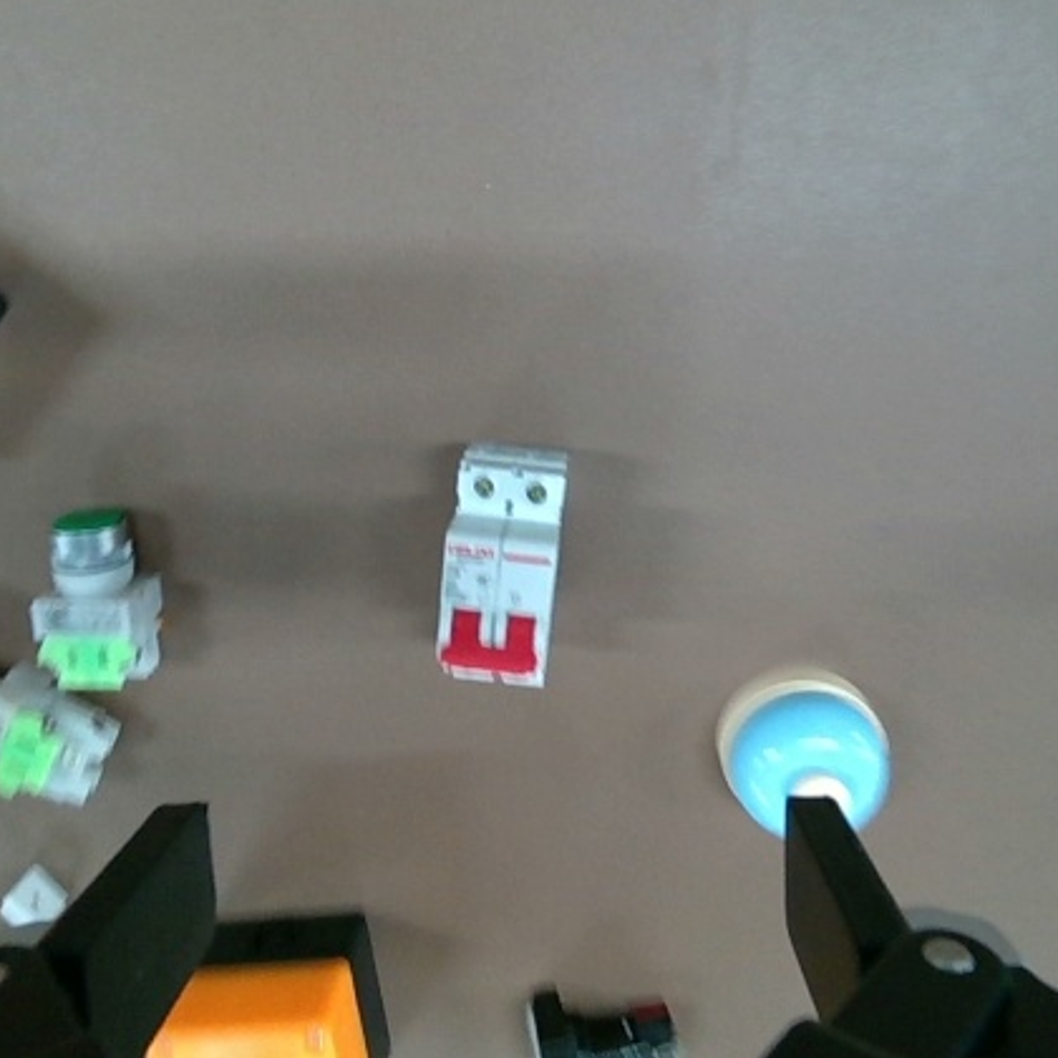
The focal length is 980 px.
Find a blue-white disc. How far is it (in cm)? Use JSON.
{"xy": [804, 756], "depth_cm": 36.0}
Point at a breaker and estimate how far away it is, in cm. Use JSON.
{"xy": [505, 565], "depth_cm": 31.2}
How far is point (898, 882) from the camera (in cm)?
41.0
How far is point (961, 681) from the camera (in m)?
0.386
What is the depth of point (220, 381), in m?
0.365
